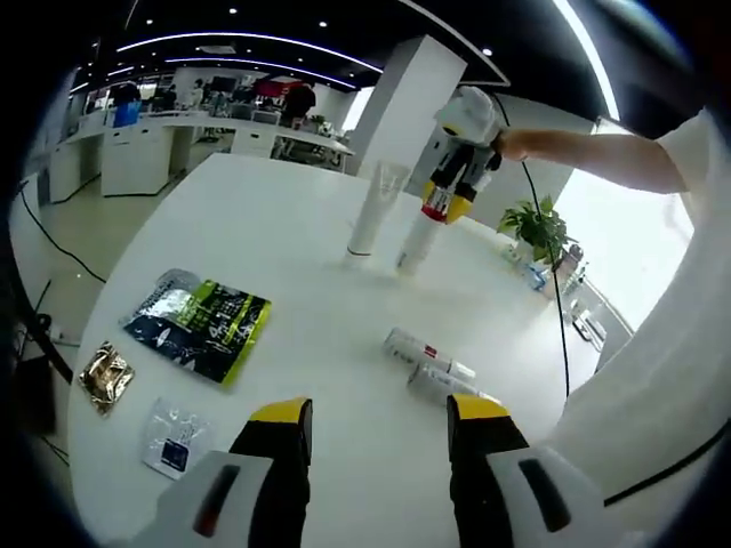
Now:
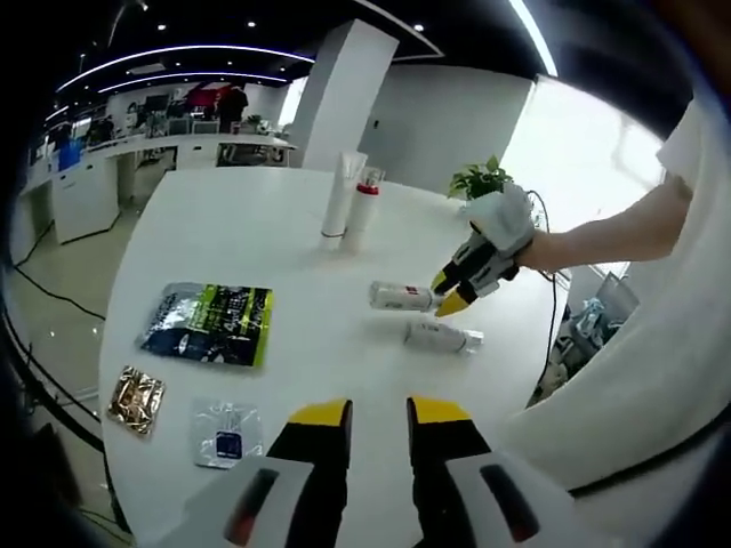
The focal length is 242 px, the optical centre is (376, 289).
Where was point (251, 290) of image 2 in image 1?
[249, 297]
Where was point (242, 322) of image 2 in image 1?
[229, 330]
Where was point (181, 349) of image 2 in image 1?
[159, 342]
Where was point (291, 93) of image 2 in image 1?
[358, 100]
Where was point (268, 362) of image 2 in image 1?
[243, 381]
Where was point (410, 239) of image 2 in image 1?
[447, 271]
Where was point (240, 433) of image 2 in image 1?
[188, 447]
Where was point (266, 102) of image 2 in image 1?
[333, 105]
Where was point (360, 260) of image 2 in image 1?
[382, 286]
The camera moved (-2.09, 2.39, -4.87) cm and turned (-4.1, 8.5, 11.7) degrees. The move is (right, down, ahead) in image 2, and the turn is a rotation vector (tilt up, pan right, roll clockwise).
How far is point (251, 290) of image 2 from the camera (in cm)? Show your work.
In image 1: (249, 297)
Lens distortion: too large to triangulate
Depth: about 27.8 cm
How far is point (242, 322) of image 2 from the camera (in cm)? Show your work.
In image 1: (229, 330)
Lens distortion: too large to triangulate
Depth: about 24.1 cm
